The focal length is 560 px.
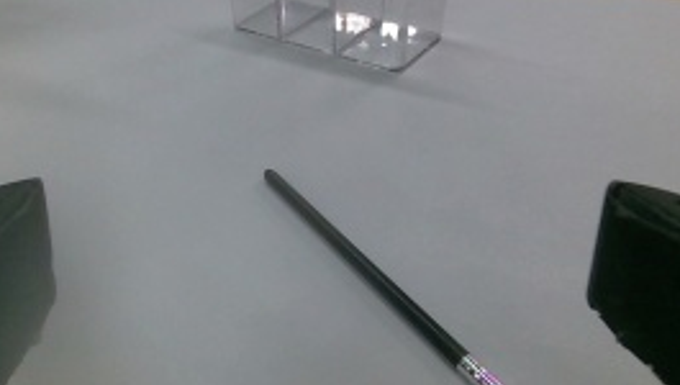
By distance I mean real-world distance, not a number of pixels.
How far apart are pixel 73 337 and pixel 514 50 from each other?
0.276 meters

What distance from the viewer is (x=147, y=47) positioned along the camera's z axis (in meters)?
0.346

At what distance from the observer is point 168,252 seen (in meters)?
0.210

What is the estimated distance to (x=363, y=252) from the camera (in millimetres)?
207

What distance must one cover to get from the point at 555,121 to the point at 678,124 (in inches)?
2.06

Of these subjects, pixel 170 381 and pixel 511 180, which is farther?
pixel 511 180

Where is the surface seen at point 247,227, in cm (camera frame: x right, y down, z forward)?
(-3.7, 1.4, 22.1)

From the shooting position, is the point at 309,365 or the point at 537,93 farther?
the point at 537,93

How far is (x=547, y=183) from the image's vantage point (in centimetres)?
24.2

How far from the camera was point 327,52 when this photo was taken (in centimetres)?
33.0

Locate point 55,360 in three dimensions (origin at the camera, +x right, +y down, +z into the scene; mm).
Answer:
(-93, 55, 174)

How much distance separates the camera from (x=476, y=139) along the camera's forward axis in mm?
265

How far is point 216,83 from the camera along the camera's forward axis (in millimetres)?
310

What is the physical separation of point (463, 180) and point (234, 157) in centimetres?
10.2

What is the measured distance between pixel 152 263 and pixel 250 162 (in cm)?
6.8

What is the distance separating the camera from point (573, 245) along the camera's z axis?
8.46 inches

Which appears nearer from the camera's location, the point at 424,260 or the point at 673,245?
the point at 673,245

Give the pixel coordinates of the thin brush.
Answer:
(391, 299)
